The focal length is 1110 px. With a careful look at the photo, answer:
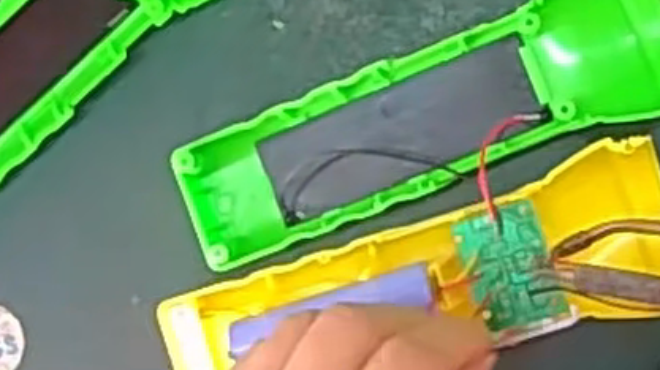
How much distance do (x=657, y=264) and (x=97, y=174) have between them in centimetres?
18.6

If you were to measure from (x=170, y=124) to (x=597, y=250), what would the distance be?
0.145 metres

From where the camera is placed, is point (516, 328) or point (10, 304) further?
point (10, 304)

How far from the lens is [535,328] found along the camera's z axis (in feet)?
1.079

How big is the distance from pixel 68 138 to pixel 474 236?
0.144 meters

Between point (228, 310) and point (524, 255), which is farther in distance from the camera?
point (228, 310)

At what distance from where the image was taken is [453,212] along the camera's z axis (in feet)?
1.109

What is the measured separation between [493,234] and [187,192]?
10.1cm

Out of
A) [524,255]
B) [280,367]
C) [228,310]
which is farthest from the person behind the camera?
[228,310]

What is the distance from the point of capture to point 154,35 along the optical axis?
0.374 metres

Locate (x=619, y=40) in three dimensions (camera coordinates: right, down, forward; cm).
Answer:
(9.0, -4.5, 34.2)

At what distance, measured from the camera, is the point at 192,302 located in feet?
1.179

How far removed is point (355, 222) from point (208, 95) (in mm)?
68

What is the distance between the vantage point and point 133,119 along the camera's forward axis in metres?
0.376

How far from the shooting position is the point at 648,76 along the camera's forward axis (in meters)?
0.340

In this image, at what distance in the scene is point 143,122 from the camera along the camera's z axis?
376mm

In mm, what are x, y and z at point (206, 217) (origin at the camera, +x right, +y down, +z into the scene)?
(-40, 11, 366)

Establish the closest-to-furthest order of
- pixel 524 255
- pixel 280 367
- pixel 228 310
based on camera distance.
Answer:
pixel 280 367
pixel 524 255
pixel 228 310

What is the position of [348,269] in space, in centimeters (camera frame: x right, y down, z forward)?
(0.6, 2.6, 34.8)

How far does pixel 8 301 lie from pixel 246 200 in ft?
0.301

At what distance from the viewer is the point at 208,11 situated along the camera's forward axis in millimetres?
372

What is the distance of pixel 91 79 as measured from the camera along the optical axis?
1.230 feet

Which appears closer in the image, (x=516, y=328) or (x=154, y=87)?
(x=516, y=328)
